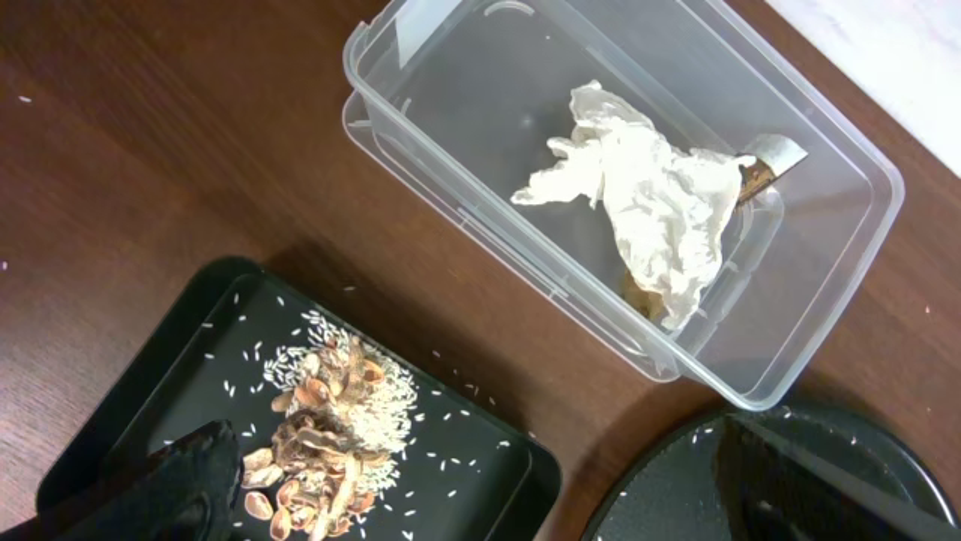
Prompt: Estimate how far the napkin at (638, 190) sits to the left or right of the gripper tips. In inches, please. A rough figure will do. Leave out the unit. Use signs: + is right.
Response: 4

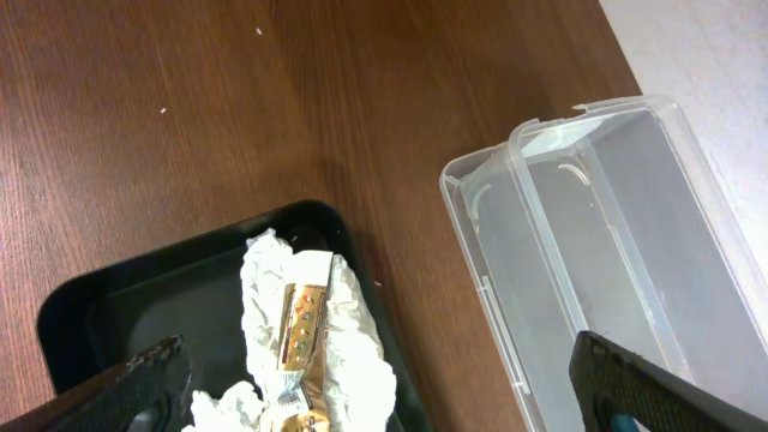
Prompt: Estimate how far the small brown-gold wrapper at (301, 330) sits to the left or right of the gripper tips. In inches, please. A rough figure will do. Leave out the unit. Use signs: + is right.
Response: -2

